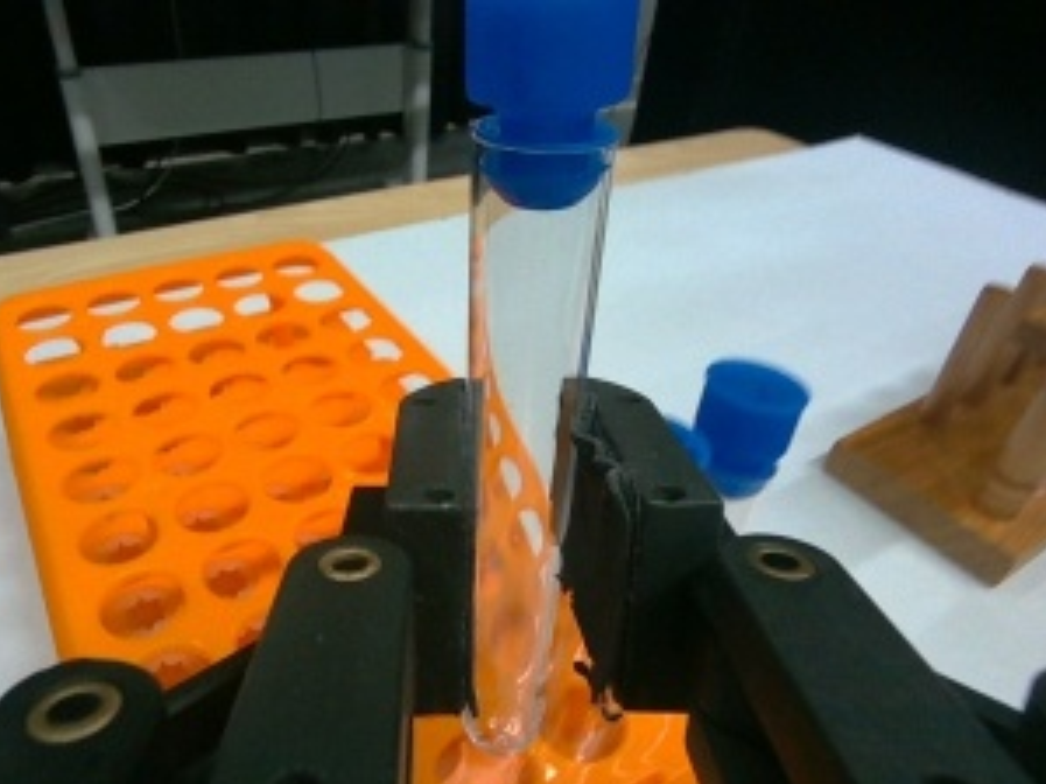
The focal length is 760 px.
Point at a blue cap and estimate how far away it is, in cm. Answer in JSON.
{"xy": [753, 400], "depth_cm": 11.8}
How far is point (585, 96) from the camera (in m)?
0.061
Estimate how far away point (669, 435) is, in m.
0.089
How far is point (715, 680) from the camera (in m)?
0.075
